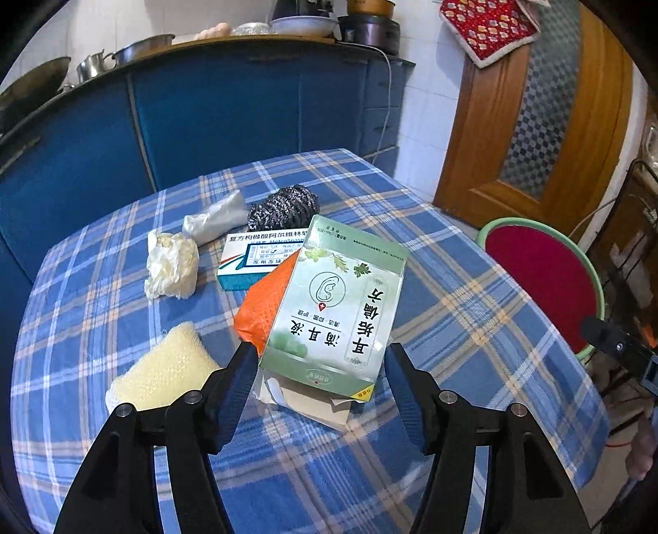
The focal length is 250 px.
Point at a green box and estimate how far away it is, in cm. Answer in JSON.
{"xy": [337, 304], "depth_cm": 12.1}
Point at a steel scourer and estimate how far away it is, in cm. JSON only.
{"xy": [284, 206], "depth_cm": 21.2}
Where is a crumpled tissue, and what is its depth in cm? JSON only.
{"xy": [171, 265], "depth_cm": 15.5}
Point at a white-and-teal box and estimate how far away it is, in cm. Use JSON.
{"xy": [255, 259], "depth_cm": 18.7}
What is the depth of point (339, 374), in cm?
11.1
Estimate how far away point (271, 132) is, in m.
0.62
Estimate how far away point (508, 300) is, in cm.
18.5
